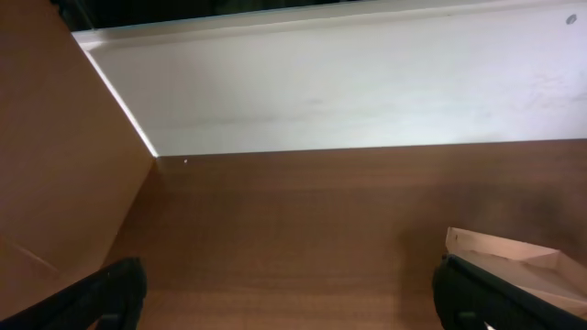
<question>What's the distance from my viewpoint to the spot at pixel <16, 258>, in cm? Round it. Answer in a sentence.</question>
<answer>The camera is separated from the spot at pixel <16, 258> by 52 centimetres.</answer>
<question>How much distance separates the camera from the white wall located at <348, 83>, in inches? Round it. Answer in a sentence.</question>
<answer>The white wall located at <348, 83> sits 29 inches from the camera.</answer>
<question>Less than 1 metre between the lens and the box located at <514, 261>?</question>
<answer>Yes</answer>
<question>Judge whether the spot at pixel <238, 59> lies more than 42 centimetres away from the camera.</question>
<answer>Yes</answer>
